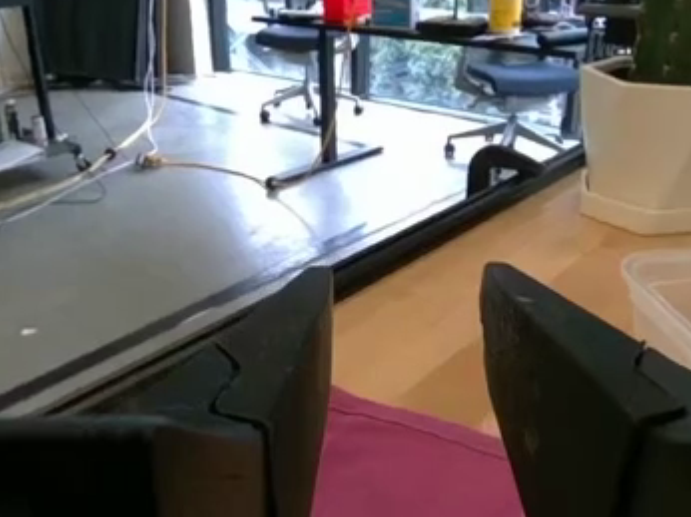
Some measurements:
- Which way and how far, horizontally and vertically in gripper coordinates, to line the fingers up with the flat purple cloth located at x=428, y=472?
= Right 0.9 in and down 6.0 in.
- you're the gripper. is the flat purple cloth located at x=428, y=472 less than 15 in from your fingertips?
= Yes.
